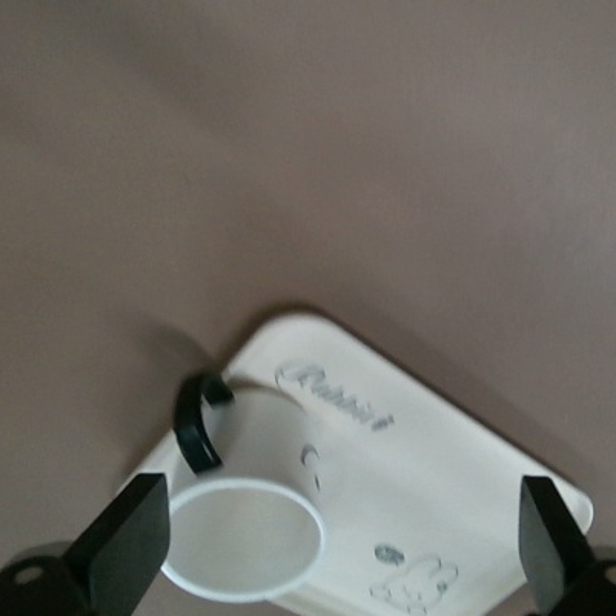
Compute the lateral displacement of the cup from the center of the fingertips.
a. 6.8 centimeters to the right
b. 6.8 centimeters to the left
b.
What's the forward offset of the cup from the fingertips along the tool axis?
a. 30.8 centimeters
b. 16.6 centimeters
b.
